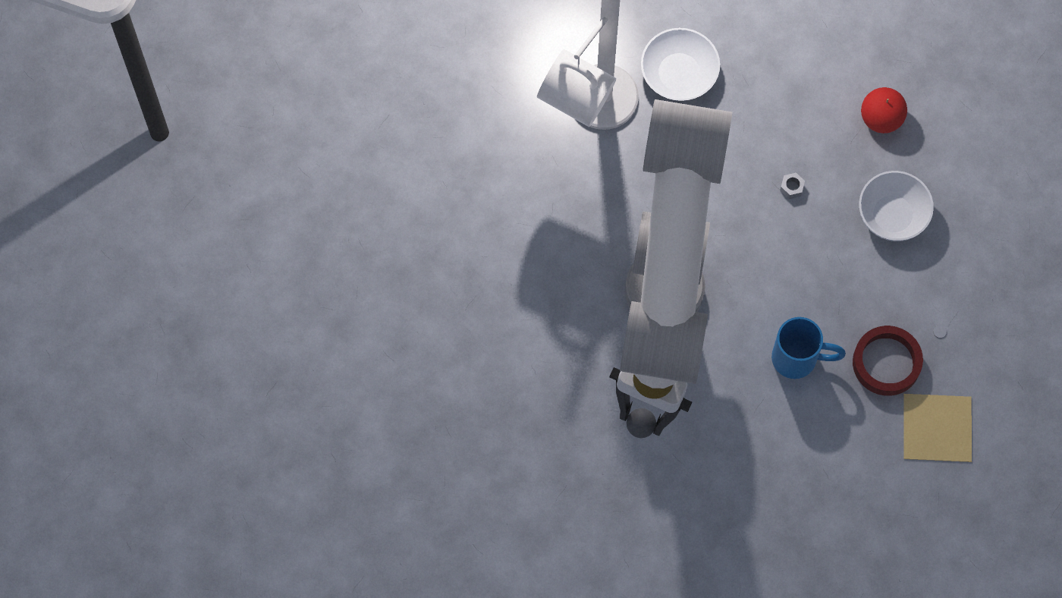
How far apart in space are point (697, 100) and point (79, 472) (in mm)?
1064

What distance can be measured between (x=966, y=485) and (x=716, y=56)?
738mm

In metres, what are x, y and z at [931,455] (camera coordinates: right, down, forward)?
(0.573, 0.224, 3.737)

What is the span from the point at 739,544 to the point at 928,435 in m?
0.32

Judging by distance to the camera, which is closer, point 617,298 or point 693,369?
point 693,369

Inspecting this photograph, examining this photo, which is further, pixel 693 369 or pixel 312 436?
pixel 312 436

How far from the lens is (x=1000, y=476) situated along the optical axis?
12.235ft

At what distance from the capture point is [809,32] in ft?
12.96

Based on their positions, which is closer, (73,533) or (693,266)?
(693,266)

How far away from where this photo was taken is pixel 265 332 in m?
3.80

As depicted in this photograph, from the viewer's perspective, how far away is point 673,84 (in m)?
3.92

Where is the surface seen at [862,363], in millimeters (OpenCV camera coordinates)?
(477, 93, 3758)

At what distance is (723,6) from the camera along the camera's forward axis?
3.96m

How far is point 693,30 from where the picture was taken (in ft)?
12.84

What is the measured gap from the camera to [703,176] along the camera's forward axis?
313.5cm

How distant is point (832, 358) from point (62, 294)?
3.686 ft

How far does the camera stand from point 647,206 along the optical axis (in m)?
3.86
